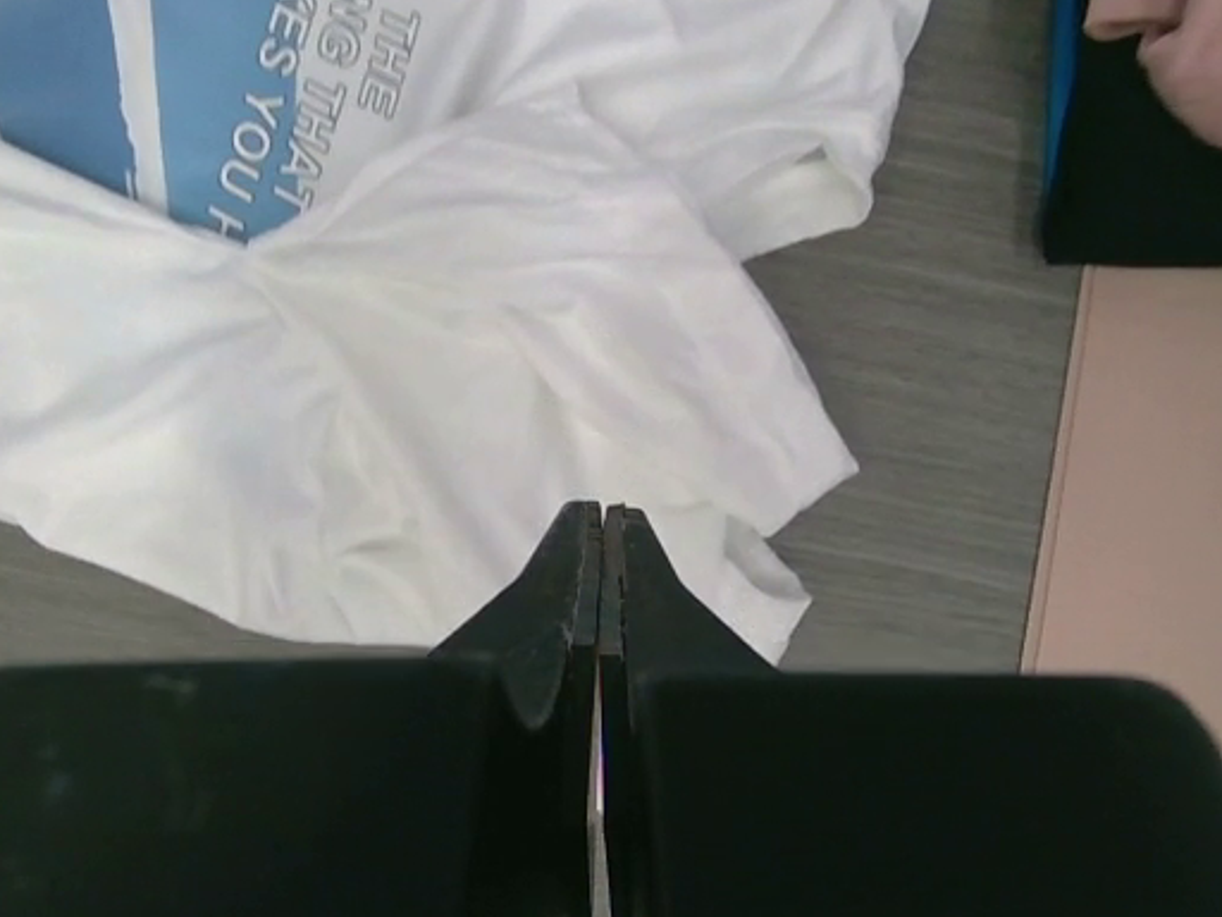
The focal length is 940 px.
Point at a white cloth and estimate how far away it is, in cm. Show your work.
Location: (318, 431)
Endpoints: (343, 637), (357, 177)
Size in pixels = √((357 − 343)² + (637 − 177)²) = 460 px
Physical size ≈ 13.7 cm
Distance from the camera = focal length × physical size ÷ size in pixels = 940 × 13.7 ÷ 460 = 28.0 cm
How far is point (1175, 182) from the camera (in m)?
0.253
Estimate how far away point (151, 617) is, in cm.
28.1
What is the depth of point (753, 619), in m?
0.270
